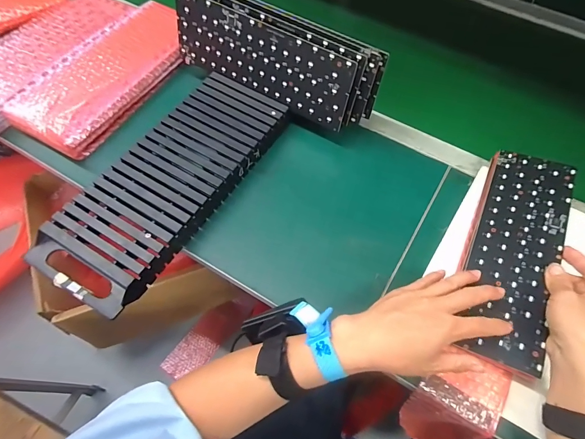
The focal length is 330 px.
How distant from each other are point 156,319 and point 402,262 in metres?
0.827

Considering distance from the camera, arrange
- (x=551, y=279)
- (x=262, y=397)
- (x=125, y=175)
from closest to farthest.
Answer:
1. (x=262, y=397)
2. (x=551, y=279)
3. (x=125, y=175)

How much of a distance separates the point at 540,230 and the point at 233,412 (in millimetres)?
394

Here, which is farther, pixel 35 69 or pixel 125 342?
pixel 125 342

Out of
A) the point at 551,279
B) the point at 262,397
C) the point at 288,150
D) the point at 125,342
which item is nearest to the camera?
the point at 262,397

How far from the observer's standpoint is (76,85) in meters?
0.524

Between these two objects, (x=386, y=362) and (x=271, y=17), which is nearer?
(x=386, y=362)

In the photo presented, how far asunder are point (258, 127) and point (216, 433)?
14.46 inches

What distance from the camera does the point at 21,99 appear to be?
1.692ft

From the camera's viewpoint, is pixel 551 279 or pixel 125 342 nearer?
pixel 551 279

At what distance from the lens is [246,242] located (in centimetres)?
45.7

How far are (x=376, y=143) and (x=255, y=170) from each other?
0.186m

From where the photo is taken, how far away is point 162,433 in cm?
25.7

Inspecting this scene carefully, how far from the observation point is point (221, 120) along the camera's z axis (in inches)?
19.03

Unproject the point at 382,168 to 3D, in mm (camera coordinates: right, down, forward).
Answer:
(137, -75, 501)

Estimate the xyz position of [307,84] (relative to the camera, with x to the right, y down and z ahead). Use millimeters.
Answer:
(22, -179, 460)

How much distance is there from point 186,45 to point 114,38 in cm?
14.0

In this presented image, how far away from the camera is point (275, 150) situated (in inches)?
19.57

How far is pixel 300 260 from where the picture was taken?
478mm

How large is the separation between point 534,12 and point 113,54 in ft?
2.823

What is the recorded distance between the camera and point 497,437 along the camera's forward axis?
31.0cm

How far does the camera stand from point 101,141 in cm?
51.2

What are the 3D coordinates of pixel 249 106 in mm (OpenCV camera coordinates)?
(-60, -162, 501)
